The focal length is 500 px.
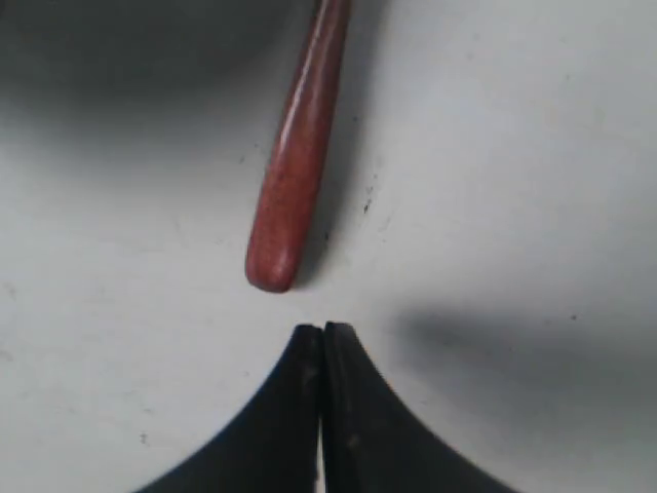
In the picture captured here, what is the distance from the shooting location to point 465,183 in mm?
140

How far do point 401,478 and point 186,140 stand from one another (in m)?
0.102

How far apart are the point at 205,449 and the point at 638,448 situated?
0.163m

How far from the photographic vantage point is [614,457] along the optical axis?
0.171 meters

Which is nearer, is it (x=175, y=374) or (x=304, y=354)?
(x=304, y=354)

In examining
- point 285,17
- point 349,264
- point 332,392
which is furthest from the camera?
point 349,264

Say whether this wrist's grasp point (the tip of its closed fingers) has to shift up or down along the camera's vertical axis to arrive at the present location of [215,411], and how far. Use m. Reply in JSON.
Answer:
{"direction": "down", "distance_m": 0.027}

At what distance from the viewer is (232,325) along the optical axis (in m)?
0.153

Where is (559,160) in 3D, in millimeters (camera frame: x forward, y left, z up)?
(139, -63, 18)

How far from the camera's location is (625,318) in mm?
154

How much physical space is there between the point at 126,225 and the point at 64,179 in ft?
0.066

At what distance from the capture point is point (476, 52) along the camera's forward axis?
0.130 metres

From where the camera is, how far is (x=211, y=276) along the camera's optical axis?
0.485ft

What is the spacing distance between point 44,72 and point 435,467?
128 millimetres

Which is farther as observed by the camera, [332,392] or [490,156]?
[490,156]

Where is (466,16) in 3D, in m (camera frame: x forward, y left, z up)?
(0.127, -0.035, 0.052)

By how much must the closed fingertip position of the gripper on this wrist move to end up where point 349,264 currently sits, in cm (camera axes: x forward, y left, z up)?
(2.7, -0.7, 2.1)

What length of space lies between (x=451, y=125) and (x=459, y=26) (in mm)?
25

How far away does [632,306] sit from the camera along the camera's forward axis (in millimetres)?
153

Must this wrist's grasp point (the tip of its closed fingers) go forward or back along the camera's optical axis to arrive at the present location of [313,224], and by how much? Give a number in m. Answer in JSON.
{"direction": "forward", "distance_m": 0.024}

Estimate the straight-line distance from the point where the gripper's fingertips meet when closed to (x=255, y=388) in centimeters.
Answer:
5.0

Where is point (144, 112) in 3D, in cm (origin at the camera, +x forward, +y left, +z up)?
(13.3, 4.8, 3.0)

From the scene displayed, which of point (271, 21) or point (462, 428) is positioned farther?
point (462, 428)

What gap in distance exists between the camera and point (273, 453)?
0.221 ft

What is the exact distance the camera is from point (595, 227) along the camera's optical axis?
5.70 inches

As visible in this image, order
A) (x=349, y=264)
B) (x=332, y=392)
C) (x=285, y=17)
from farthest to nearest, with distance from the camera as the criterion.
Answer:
(x=349, y=264) > (x=285, y=17) > (x=332, y=392)

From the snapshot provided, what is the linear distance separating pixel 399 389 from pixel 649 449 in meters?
0.088
